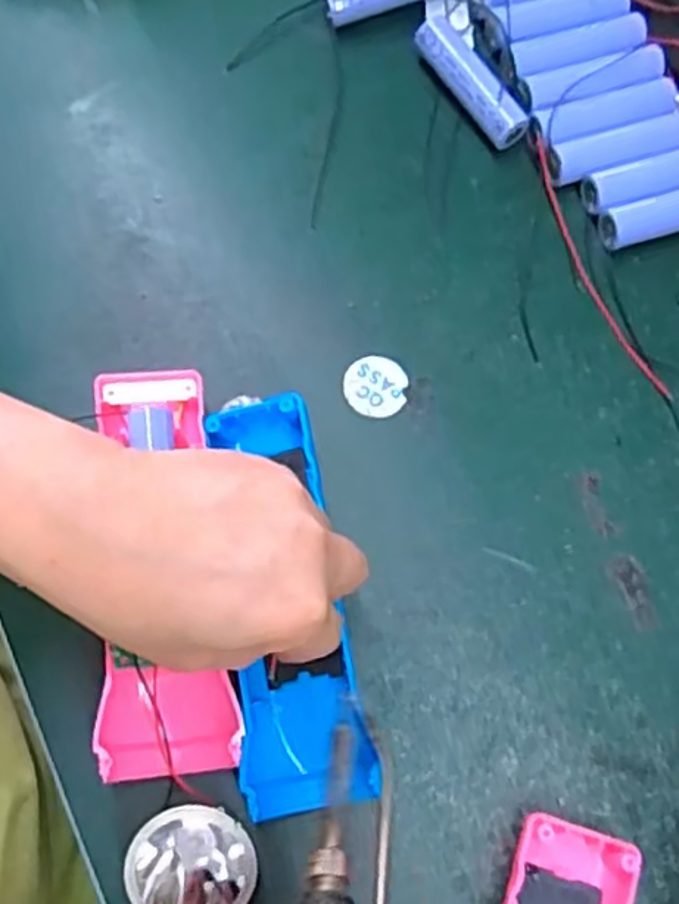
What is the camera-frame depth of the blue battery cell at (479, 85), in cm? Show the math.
Opposite edges: (421, 23), (519, 141)
True size across the view ≈ 6.9 cm
Size in pixels = √((519 - 421)² + (141 - 23)²) = 153 px
Focal length ≈ 870 px
Depth = focal length × true size / size in pixels = 870 × 6.9 / 153 = 39.2 cm
